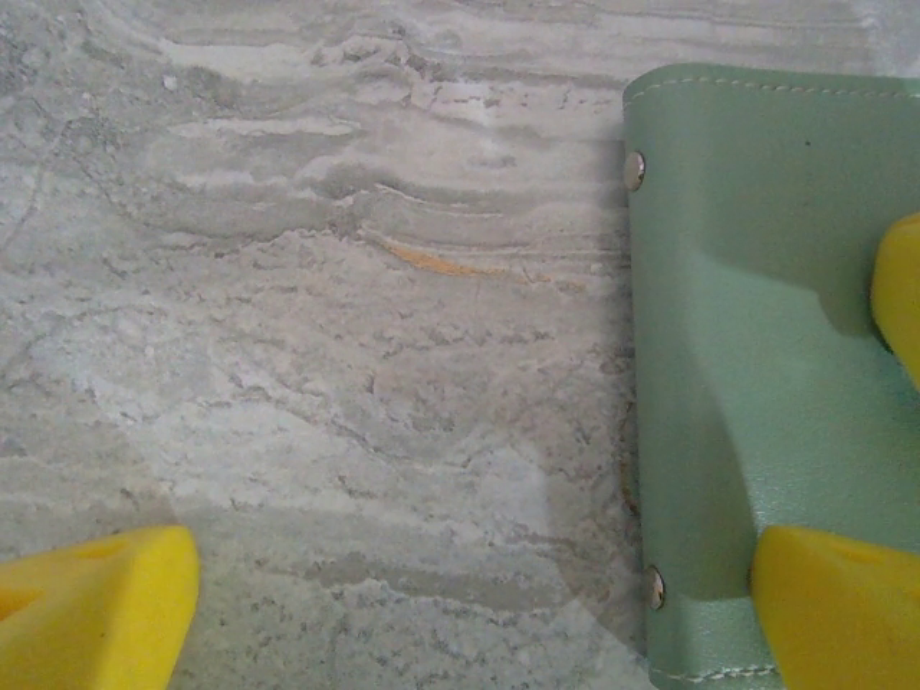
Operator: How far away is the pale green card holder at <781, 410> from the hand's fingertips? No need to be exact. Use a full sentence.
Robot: From the fingertips, the distance to the pale green card holder at <781, 410> comes to 6 centimetres.
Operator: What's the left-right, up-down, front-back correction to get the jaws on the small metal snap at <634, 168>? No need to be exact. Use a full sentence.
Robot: In the tool frame, the small metal snap at <634, 168> is offset from the fingertips by 3 centimetres to the right, 6 centimetres up and 3 centimetres forward.
